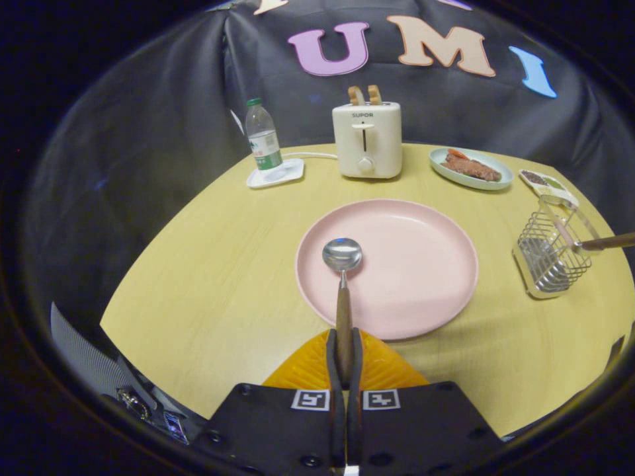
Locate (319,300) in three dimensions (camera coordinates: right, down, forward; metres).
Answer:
(0.000, 0.074, 0.218)

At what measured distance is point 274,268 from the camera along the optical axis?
0.950 ft

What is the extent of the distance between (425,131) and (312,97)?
17.48 inches

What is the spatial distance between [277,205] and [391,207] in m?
0.218

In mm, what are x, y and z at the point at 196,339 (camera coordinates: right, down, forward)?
(-163, 145, 218)

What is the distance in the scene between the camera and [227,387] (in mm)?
163

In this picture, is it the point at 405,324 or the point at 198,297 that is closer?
the point at 405,324

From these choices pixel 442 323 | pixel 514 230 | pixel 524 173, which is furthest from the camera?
pixel 524 173

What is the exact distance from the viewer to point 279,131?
792mm

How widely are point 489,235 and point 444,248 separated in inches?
3.99

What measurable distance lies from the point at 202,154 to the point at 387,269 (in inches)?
30.80

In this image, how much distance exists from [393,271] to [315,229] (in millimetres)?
116

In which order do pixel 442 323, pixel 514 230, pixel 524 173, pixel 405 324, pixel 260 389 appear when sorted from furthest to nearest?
pixel 524 173 > pixel 514 230 > pixel 405 324 > pixel 442 323 > pixel 260 389

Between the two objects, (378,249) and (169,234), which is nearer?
(378,249)

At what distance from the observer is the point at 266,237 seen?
1.133ft

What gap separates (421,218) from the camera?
11.20 inches

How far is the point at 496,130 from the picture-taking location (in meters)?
0.479

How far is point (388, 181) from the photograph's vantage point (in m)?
0.421

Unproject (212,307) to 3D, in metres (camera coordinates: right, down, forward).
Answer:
(-0.145, 0.104, 0.255)

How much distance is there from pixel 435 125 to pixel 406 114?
0.378 feet

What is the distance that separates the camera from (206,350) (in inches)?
8.04

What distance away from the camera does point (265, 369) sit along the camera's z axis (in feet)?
0.589

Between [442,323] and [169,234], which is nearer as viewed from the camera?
[442,323]
